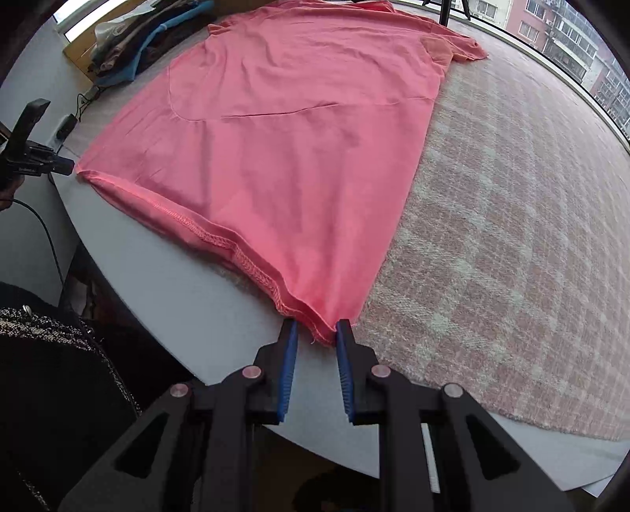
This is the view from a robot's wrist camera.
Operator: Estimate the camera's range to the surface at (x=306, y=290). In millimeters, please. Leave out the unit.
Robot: 135
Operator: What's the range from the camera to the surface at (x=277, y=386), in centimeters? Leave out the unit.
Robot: 7.4
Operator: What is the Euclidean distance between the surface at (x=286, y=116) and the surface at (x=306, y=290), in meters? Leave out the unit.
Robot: 0.148
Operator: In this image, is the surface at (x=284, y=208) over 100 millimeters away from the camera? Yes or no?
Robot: Yes
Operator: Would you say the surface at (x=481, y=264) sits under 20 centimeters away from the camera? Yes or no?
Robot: Yes
